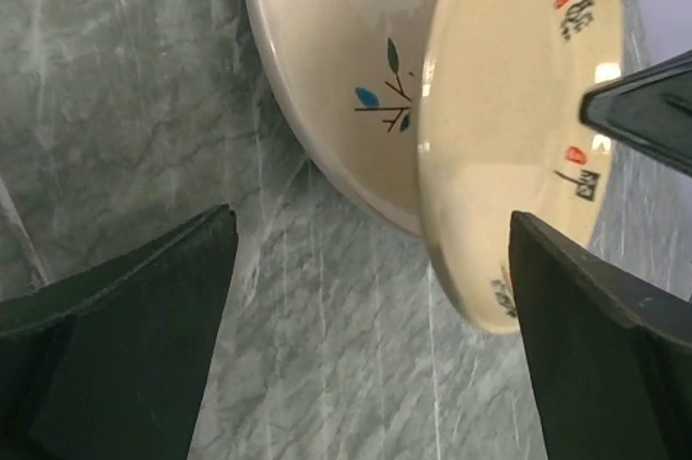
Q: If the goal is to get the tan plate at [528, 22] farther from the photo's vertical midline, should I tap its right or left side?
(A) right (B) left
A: B
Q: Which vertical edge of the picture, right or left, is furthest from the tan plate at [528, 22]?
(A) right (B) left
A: B
